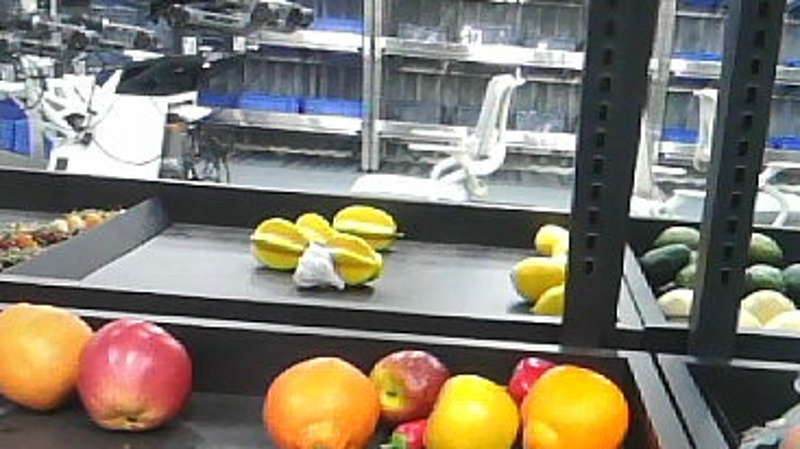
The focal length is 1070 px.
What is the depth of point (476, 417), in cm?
88.2
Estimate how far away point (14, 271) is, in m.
1.291
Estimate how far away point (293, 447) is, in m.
0.879
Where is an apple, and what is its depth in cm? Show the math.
Position in the image: (134, 367)
Edges: (134, 319), (134, 430)
Apparent size = 430 - 319 = 111 px
Physical size ~ 9.7 cm
Depth = focal length * physical size / apparent size = 1070 * 9.7 / 111 = 93.5 cm
